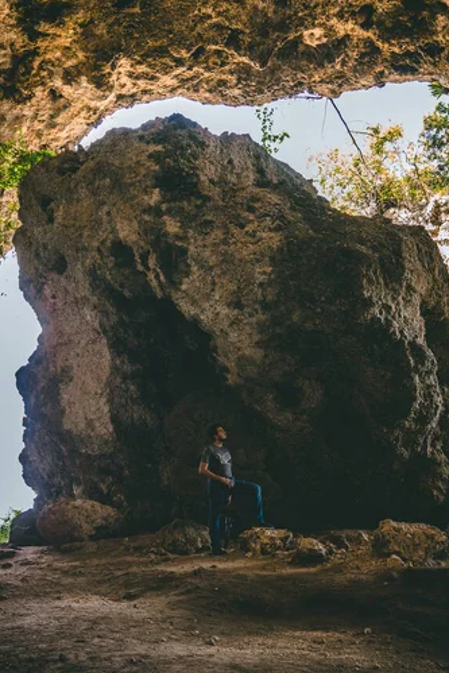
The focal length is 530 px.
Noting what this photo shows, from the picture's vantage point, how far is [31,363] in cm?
1178

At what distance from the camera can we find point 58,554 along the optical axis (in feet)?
28.5

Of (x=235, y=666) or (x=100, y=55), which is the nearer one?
(x=235, y=666)

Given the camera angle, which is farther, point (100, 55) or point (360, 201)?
point (360, 201)

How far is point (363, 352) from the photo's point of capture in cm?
857

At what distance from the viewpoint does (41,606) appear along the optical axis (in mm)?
5403

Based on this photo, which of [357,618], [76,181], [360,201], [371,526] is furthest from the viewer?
[360,201]

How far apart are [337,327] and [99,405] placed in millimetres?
4928

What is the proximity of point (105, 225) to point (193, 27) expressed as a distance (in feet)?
17.9

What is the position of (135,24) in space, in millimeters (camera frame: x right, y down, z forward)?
(-1943, -6809, 11926)

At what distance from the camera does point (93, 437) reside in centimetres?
1045

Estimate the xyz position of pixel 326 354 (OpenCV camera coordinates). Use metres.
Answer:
(1.70, 0.29, 8.74)

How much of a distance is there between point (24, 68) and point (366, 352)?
1004cm

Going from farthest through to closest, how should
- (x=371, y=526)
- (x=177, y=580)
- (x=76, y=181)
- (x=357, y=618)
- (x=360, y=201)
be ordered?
(x=360, y=201)
(x=76, y=181)
(x=371, y=526)
(x=177, y=580)
(x=357, y=618)

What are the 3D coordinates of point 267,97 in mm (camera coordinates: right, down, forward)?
(1167, -6410, 14501)

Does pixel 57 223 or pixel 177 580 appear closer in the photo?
pixel 177 580

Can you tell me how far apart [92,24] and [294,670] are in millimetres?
12513

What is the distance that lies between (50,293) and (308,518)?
23.0 ft

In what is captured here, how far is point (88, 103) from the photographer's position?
13.6 metres

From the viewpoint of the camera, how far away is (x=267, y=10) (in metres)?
11.9

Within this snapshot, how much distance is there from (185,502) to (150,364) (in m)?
2.85

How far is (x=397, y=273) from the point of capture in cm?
918

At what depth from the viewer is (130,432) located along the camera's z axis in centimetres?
1042
